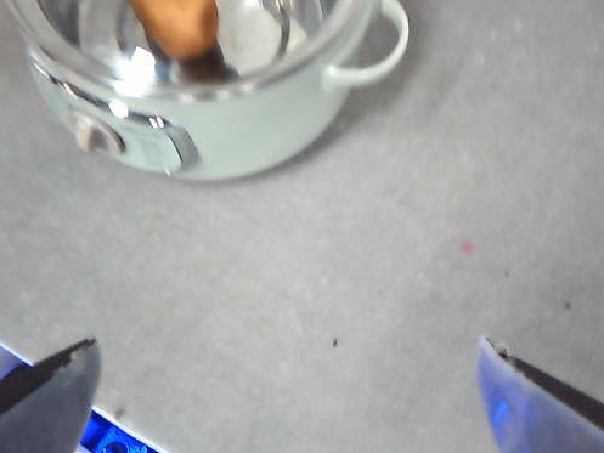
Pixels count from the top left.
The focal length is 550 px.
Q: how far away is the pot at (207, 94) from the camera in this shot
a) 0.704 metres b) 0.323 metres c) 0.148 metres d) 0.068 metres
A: b
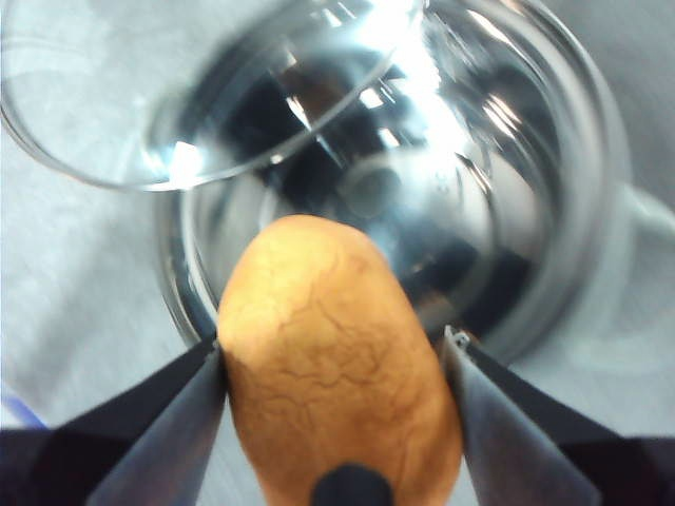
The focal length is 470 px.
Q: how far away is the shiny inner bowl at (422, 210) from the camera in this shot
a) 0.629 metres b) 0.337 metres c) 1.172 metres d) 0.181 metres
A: b
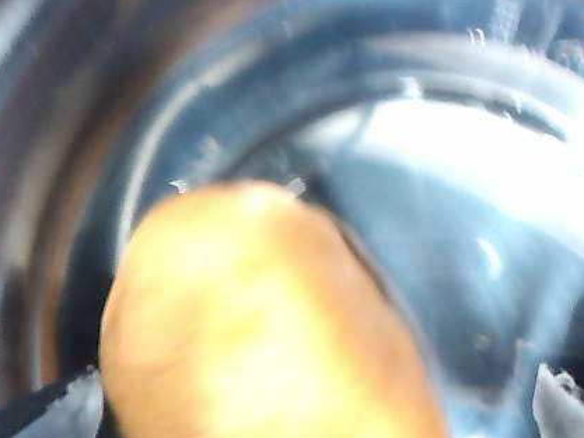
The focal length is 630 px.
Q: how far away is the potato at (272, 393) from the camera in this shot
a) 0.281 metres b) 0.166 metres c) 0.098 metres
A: c
